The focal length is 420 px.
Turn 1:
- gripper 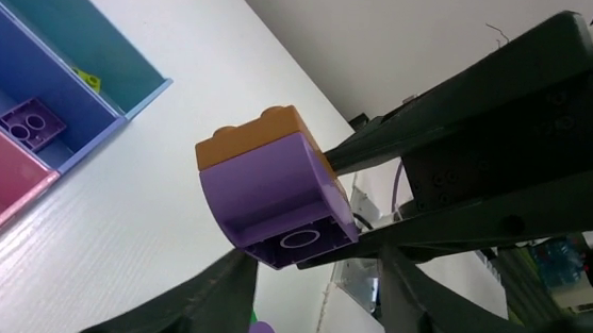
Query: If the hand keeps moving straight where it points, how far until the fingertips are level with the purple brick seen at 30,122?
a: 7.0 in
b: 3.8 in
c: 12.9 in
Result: a
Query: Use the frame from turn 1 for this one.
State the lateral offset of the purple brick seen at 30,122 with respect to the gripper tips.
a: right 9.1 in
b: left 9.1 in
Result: b
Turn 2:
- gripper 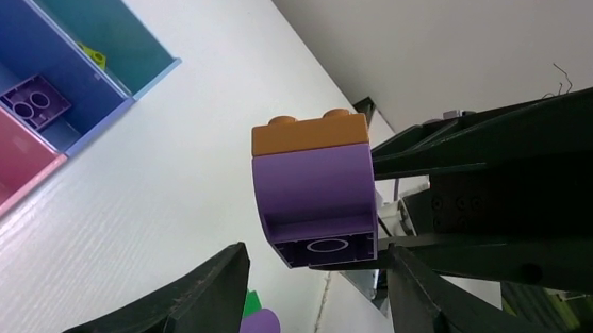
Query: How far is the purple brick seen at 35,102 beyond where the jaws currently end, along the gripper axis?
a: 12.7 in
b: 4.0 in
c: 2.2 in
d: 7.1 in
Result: d
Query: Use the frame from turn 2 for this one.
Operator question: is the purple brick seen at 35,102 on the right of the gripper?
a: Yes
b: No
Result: b
